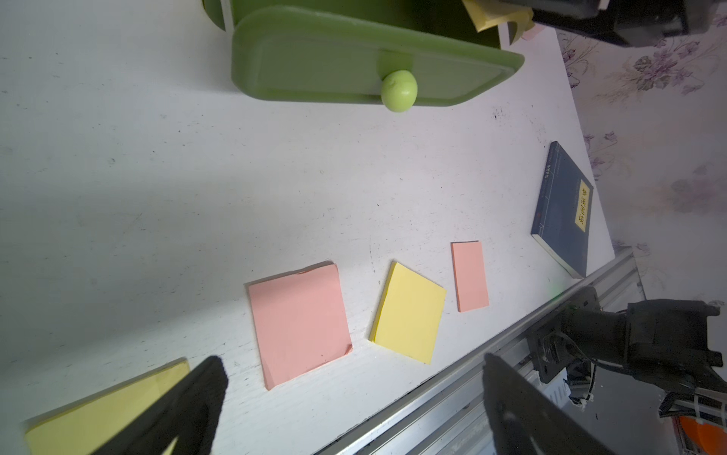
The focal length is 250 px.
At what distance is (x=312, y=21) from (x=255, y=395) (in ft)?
0.76

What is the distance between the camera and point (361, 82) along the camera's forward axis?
156 mm

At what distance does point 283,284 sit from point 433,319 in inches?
6.56

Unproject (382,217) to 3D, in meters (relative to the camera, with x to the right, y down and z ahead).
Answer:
(0.024, -0.007, 0.272)

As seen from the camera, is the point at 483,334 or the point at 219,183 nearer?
the point at 219,183

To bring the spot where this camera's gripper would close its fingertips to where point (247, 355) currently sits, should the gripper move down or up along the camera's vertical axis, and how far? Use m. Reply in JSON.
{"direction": "down", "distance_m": 0.046}

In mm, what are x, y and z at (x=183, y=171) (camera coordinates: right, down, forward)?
(-135, -38, 195)

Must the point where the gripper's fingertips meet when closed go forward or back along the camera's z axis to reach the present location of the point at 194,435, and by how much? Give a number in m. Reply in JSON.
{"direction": "back", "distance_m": 0.020}

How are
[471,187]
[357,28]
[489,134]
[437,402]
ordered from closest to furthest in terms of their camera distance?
[357,28] < [437,402] < [471,187] < [489,134]

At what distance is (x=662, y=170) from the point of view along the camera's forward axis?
50.7cm

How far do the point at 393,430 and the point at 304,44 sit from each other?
299 millimetres

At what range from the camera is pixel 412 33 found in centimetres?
12.6

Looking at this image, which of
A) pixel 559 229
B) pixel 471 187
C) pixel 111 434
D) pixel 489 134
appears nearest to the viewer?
pixel 111 434

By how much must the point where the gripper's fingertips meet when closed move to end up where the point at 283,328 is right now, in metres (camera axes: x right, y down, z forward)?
(-0.062, 0.029, 0.112)

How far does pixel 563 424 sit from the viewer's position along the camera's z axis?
0.07m

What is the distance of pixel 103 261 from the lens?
0.552ft

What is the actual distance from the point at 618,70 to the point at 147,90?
0.80m

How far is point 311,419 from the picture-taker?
0.21m

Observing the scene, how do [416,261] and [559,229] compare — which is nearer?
[416,261]

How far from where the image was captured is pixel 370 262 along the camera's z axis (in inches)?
10.21

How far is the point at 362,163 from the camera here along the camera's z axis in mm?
270

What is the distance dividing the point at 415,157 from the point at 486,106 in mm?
172

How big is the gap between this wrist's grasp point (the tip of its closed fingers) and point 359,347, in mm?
158

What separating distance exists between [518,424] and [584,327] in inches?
15.58

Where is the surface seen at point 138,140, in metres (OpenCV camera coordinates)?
(-0.161, -0.057, 0.185)

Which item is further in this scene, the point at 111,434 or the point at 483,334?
the point at 483,334

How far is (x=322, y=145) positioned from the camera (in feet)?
0.82
